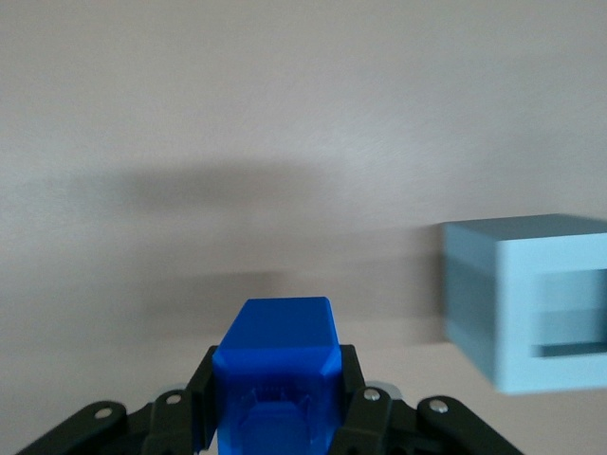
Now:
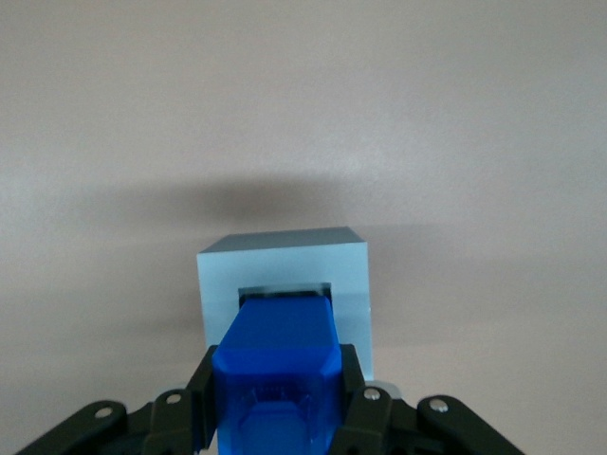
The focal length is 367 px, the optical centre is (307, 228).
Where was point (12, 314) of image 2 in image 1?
[223, 303]
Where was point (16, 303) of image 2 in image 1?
[227, 293]
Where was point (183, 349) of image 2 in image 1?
[389, 337]
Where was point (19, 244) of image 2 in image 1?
[233, 234]
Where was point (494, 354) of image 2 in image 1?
out of view
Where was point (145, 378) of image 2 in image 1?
hidden
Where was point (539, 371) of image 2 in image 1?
out of view
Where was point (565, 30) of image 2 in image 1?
out of view
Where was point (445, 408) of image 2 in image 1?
on the gripper
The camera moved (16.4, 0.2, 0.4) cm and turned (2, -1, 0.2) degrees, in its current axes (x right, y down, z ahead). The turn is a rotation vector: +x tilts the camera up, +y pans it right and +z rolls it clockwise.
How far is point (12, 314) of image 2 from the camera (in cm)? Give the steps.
Same point in image 1: (223, 303)
Lens distortion: small
Without the rotation = (223, 303) rotated by (-2, 1, -0.2) degrees = (229, 316)
Shift in x = 229 - 12 = 217 px
Pixels from centre = 229 - 307 = -78 px
Depth = (focal length × move right - pixels from centre × move ahead) / shift = (367 × 16.4 - (-78) × 0.4) / 217 = (6018.8 - (-31.2)) / 217 = 6050 / 217 = 27.9 cm
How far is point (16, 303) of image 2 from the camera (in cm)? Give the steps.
Same point in image 1: (227, 293)
Lens distortion: small
Without the rotation = (227, 293) rotated by (-2, 1, -0.2) degrees = (233, 306)
Shift in x = 233 - 16 = 217 px
Pixels from centre = 233 - 307 = -74 px
Depth = (focal length × move right - pixels from centre × move ahead) / shift = (367 × 16.4 - (-74) × 0.4) / 217 = (6018.8 - (-29.6)) / 217 = 6048.4 / 217 = 27.9 cm
